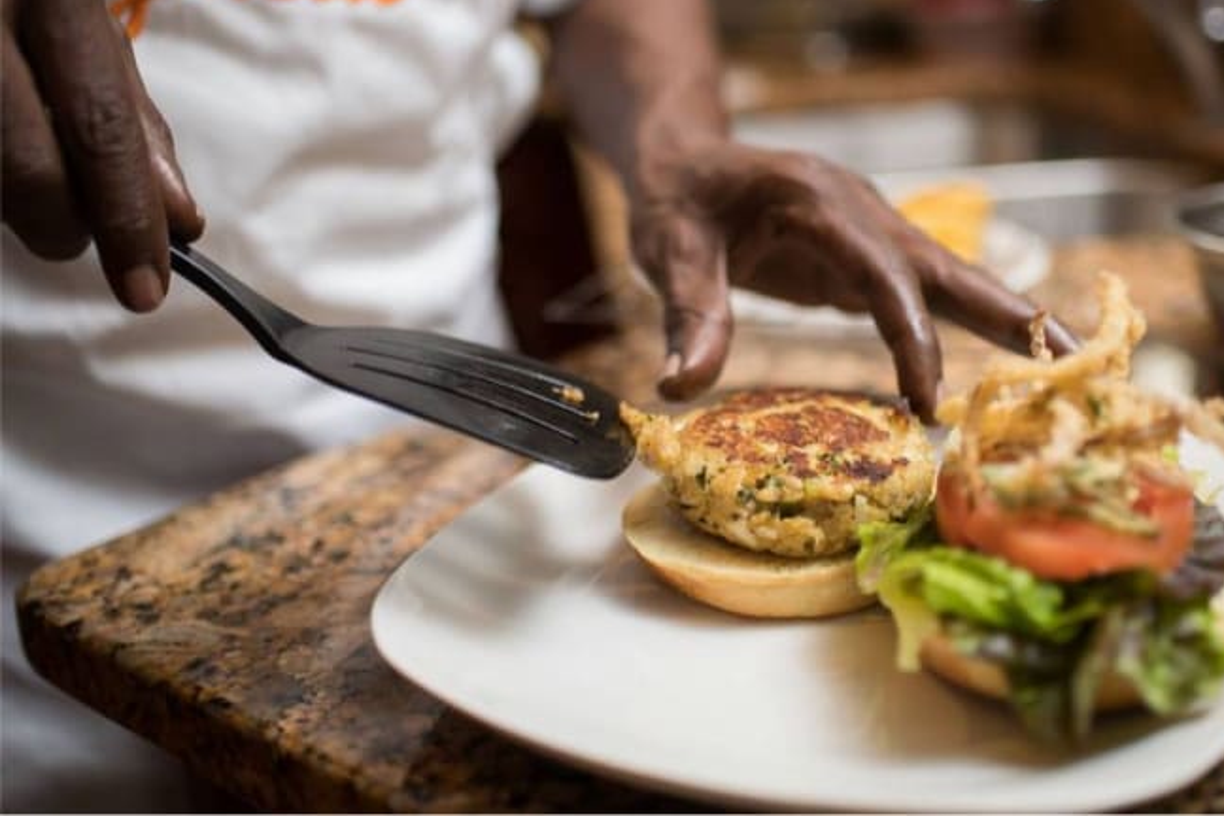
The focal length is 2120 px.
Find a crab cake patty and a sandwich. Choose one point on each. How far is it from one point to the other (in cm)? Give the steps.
Crab cake patty: at (788, 465), depth ≈ 70.9 cm
Sandwich: at (1068, 543), depth ≈ 61.3 cm
Difference in the image plane ≈ 7.9 cm
Depth difference = 70.9 - 61.3 = 9.6 cm
Distance = √(difference in the image plane² + depth difference²) = √(7.9² + 9.6²) = 12.4 cm
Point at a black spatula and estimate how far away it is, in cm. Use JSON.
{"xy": [437, 376], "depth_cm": 70.9}
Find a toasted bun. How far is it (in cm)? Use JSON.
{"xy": [1113, 684], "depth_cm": 60.1}
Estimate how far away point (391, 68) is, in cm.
94.7
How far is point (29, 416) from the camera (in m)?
0.903
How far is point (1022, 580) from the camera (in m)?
0.609
